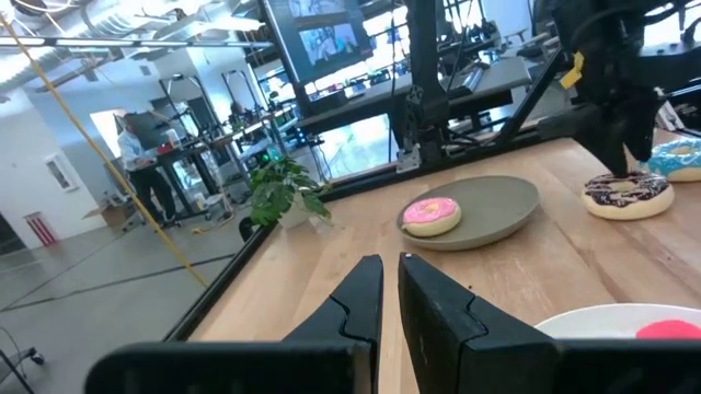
[request] If the end effector travels 20 centimetres straight along where it's pointed, does it stop short of the chocolate donut at x=633, y=197?
[reply] yes
[request] Checking alignment with the chocolate donut at x=633, y=197: does the arm go left or right?
[reply] right
